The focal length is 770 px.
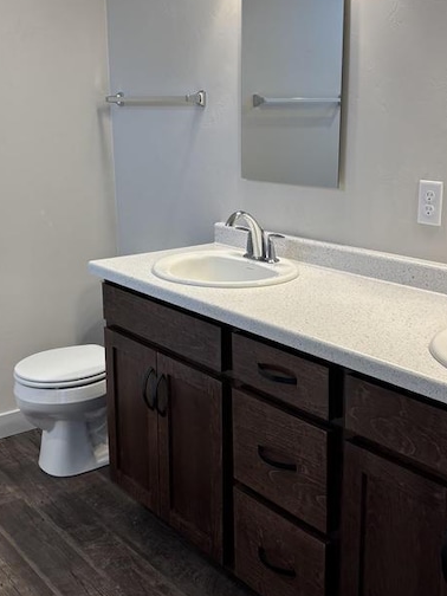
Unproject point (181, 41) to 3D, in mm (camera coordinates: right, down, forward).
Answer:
(-155, -947, 2826)

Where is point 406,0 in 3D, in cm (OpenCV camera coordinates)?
(48, -78, 201)

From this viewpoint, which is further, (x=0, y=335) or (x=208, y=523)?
(x=0, y=335)

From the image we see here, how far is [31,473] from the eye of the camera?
2.94m

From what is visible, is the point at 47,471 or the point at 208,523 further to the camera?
the point at 47,471

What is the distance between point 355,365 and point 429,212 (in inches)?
25.3

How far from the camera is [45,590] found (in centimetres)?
224

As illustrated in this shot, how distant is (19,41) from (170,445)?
68.3 inches

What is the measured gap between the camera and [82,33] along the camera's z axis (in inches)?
124

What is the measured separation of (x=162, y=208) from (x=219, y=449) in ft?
4.23

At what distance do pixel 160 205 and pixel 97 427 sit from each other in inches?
36.1

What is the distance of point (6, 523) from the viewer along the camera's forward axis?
2599 millimetres

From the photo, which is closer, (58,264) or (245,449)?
(245,449)

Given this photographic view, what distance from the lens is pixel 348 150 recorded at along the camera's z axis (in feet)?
7.44

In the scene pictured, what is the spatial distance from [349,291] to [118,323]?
0.76 meters

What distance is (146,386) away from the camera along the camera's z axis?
7.71 ft

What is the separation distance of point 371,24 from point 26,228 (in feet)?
5.49

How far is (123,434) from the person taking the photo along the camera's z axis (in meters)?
2.53

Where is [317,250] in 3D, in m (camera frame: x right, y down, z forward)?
(0.29, -0.15, 2.38)

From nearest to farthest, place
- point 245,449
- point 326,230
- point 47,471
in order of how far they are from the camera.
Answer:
point 245,449
point 326,230
point 47,471

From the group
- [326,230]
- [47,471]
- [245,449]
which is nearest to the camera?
[245,449]

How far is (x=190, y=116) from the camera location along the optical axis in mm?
2851

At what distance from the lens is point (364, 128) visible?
2.20m
